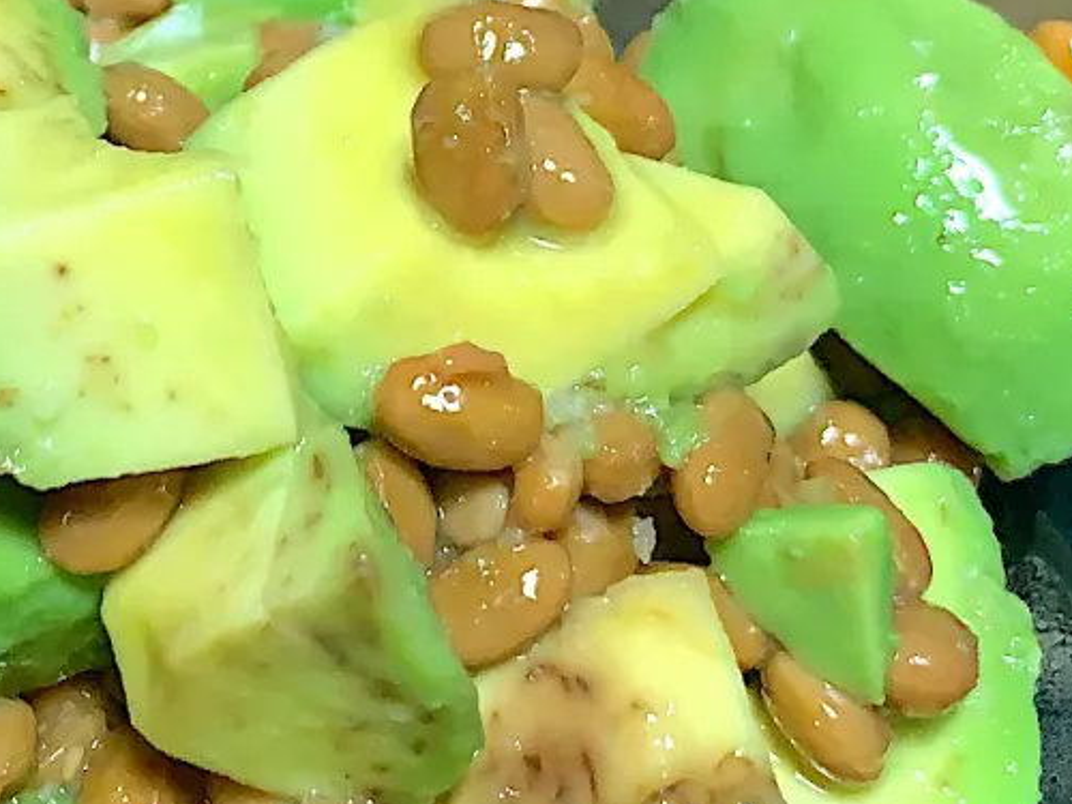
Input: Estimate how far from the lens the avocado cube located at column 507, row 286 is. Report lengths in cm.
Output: 18.3
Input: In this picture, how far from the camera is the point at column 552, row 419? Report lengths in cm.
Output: 18.5
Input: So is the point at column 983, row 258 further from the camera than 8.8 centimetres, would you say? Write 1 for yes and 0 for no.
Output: 1
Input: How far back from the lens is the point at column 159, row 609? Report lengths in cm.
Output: 17.4
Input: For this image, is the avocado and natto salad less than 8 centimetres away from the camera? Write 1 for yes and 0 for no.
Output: 0
